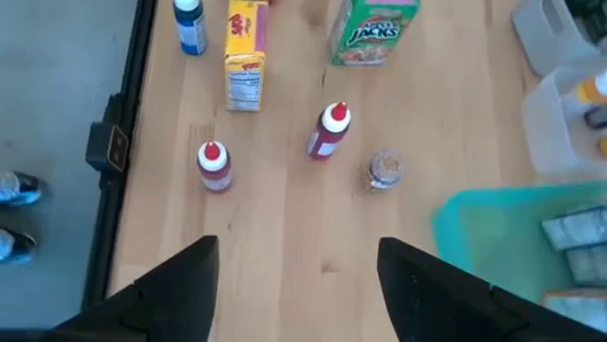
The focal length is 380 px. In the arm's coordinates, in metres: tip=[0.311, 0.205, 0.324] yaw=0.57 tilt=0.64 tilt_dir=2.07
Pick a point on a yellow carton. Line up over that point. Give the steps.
Yellow carton: at (249, 11)
Going straight down, the gripper lands at: (261, 287)
Error right in the image ≈ -0.018 m
Error up in the image ≈ 0.265 m
Image right, in the arm's axes = (cos(yaw), sin(yaw)) = (cos(0.57), sin(0.57)) = (0.842, 0.540)
Image up, in the arm's axes = (-sin(yaw), cos(yaw)) = (-0.540, 0.842)
Move = error right · image right + error up · image up = -0.018 · (0.842, 0.540) + 0.265 · (-0.540, 0.842) = (-0.158, 0.213) m
Goal = tip + move = (0.311, 0.205) + (-0.158, 0.213) = (0.153, 0.418) m
Distance to move = √((-0.158)² + 0.213²) = 0.265 m
Lined up already (within 0.02 m)? 0.265 ≥ 0.02, so no
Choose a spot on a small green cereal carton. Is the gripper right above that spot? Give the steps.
Small green cereal carton: at (378, 9)
Going straight down, the gripper lands at: (261, 287)
Error right in the image ≈ 0.123 m
Error up in the image ≈ 0.290 m
Image right, in the arm's axes = (cos(yaw), sin(yaw)) = (cos(0.57), sin(0.57)) = (0.842, 0.540)
Image up, in the arm's axes = (-sin(yaw), cos(yaw)) = (-0.540, 0.842)
Move = error right · image right + error up · image up = 0.123 · (0.842, 0.540) + 0.290 · (-0.540, 0.842) = (-0.053, 0.311) m
Goal = tip + move = (0.311, 0.205) + (-0.053, 0.311) = (0.258, 0.516) m
Distance to move = √((-0.053)² + 0.311²) = 0.315 m
Lined up (within 0.02 m)? 0.315 ≥ 0.02, so no
